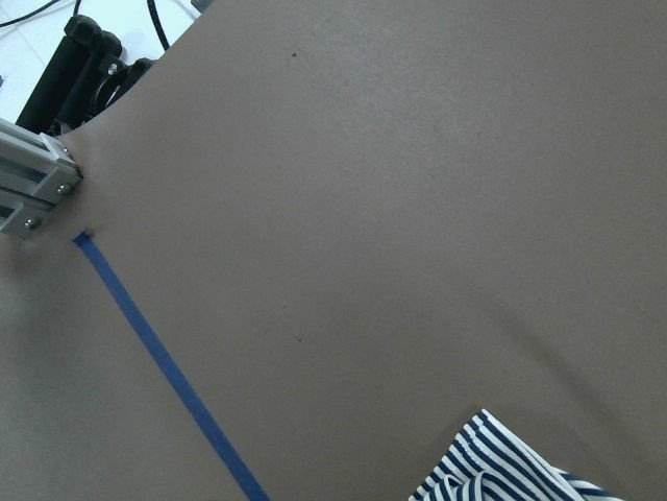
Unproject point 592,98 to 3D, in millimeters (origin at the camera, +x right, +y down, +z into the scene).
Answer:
(135, -79, 252)

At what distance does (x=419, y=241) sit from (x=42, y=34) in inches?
19.76

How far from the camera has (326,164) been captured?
28.8cm

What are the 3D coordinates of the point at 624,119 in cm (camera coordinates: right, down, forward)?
(14.9, -6.6, 24.6)

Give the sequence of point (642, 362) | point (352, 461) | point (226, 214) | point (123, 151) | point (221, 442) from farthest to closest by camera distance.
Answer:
point (123, 151), point (226, 214), point (221, 442), point (352, 461), point (642, 362)

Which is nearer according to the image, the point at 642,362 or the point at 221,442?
the point at 642,362

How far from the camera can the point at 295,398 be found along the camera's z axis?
0.877ft

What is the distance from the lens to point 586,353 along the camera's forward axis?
23.2 cm

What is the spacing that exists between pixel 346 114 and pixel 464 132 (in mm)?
70

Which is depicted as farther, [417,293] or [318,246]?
[318,246]

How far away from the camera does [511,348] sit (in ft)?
0.794

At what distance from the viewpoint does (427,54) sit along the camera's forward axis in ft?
0.925

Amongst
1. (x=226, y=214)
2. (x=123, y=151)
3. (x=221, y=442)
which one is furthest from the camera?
(x=123, y=151)

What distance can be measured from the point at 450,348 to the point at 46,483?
0.266 m

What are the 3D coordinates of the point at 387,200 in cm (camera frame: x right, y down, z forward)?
(3.0, -2.7, 27.3)

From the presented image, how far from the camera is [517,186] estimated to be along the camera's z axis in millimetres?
255

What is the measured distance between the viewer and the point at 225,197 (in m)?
0.302

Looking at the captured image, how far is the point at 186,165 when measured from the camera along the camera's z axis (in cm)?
31.5

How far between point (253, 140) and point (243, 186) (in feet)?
0.099

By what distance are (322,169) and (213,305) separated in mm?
105

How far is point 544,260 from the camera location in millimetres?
245
